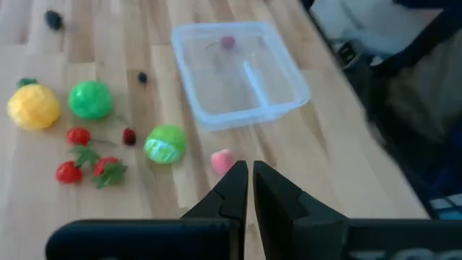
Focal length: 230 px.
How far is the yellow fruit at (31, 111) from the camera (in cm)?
26.9
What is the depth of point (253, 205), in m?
0.314
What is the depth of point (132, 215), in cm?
27.4
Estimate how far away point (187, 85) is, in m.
0.308
